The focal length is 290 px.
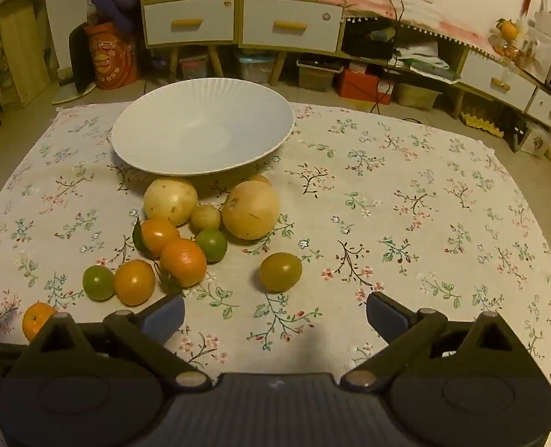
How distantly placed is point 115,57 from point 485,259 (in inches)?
56.80

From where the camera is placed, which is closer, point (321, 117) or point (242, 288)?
point (242, 288)

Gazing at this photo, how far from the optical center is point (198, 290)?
0.221 meters

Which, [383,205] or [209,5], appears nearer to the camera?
[383,205]

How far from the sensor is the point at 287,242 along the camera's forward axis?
0.249 metres

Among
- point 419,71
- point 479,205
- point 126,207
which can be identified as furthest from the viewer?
point 419,71

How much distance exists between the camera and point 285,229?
0.258 m

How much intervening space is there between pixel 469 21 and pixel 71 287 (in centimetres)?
169.1

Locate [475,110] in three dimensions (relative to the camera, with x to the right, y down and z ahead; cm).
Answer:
(100.8, -57.7, 111.5)

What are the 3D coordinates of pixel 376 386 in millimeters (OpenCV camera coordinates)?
(22, 35, 52)

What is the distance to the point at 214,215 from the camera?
0.247 metres

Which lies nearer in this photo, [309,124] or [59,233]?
[59,233]

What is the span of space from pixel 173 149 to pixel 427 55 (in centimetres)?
114.1

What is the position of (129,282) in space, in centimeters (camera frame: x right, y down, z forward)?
(-11.0, 4.4, 19.4)

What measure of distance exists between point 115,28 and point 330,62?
3.095 feet

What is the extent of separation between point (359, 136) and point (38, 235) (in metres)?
0.412

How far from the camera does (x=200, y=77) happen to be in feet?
3.658

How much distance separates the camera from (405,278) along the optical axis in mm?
233

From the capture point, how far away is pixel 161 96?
34.2cm

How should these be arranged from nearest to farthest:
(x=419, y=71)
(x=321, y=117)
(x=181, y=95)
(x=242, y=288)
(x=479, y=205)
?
(x=242, y=288) < (x=479, y=205) < (x=181, y=95) < (x=321, y=117) < (x=419, y=71)

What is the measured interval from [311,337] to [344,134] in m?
0.270

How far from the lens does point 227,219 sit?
0.783ft

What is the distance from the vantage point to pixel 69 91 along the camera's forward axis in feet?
3.644
